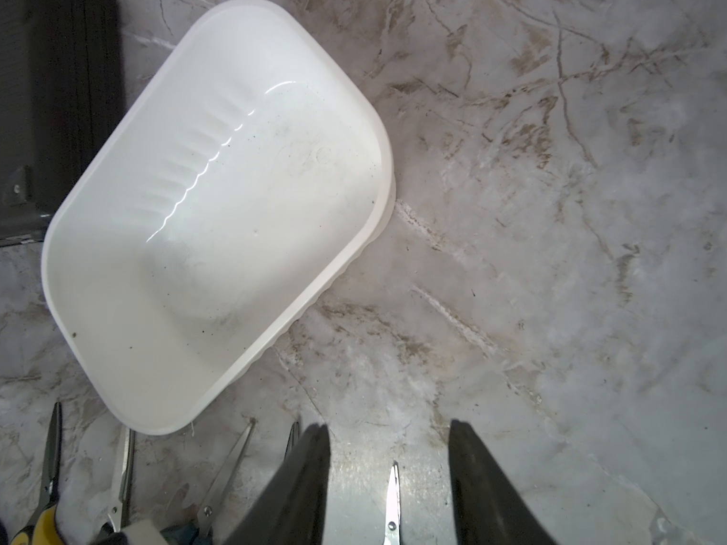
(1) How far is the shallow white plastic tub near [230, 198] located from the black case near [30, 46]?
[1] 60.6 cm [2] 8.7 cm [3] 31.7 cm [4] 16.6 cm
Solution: [4]
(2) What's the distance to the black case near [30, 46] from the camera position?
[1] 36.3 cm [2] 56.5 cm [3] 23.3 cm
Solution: [3]
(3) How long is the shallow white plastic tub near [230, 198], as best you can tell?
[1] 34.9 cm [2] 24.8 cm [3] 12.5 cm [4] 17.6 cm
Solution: [2]
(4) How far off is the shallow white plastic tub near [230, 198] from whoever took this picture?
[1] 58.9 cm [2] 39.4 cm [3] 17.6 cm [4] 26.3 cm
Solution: [4]
